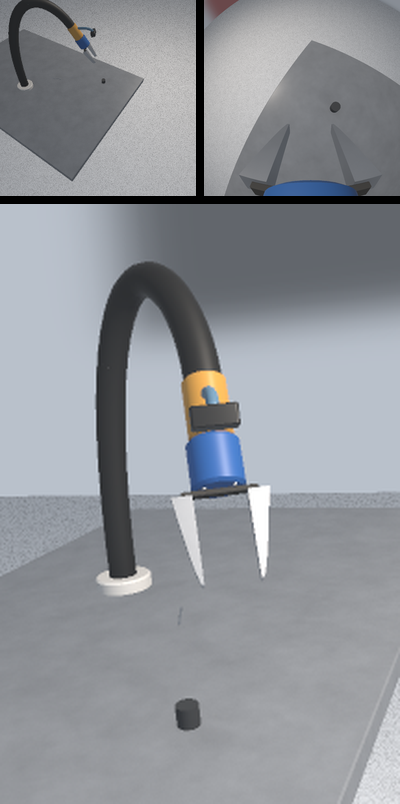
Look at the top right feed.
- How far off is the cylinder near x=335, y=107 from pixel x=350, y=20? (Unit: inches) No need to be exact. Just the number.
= 81
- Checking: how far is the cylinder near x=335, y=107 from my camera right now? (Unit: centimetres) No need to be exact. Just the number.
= 26
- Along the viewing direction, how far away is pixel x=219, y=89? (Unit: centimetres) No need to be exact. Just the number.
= 126
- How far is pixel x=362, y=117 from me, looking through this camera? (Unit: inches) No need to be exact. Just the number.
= 10
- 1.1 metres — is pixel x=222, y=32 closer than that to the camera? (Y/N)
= N.
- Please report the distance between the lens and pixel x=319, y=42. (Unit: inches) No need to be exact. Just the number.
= 53
